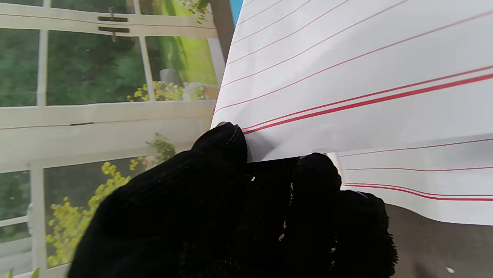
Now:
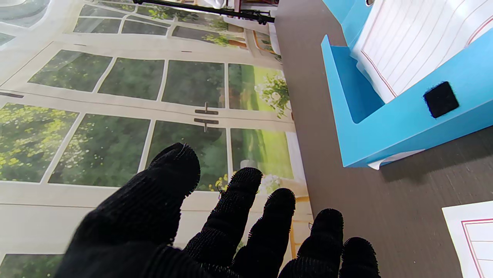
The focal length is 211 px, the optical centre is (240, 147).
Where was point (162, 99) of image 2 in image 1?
[52, 5]
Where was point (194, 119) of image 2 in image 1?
[98, 28]
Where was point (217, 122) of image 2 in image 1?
[128, 30]
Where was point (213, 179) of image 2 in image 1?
[131, 90]
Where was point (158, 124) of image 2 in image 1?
[52, 34]
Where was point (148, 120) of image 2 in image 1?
[38, 31]
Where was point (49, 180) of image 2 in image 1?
out of view
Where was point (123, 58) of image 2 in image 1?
out of view
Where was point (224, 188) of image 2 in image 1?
[145, 98]
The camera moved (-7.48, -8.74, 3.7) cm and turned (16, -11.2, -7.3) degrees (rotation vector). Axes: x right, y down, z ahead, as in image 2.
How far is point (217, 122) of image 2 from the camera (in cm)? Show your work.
Match in image 1: (128, 30)
Lens distortion: small
With the camera's turn undone = (128, 30) rotated by (-16, 11.2, 7.3) degrees = (194, 95)
Shift in y = 95 - 122 = -27 px
Pixels from centre = 95 - 147 = -52 px
Depth = (focal length * move down - pixels from centre * move ahead) / shift = (211 * (-8.74) - (-52) * 3.7) / (-27) = (-1844.14 - (-192.4)) / (-27) = -1651.74 / (-27) = 61.2 cm
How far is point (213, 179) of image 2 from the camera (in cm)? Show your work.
Match in image 1: (131, 90)
Lens distortion: small
With the camera's turn undone = (131, 90) rotated by (-16, 11.2, 7.3) degrees = (186, 143)
Shift in y = 143 - 179 = -36 px
Pixels from centre = 143 - 147 = -4 px
Depth = (focal length * move down - pixels from centre * move ahead) / shift = (211 * (-8.74) - (-4) * 3.7) / (-36) = (-1844.14 - (-14.8)) / (-36) = -1829.34 / (-36) = 50.8 cm
